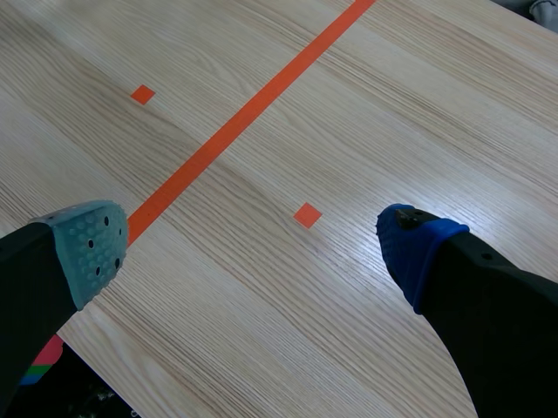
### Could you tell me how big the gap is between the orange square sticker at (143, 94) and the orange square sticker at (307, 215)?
8 in

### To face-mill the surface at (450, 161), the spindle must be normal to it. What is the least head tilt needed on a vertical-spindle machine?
0 degrees

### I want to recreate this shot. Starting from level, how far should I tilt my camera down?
69 degrees

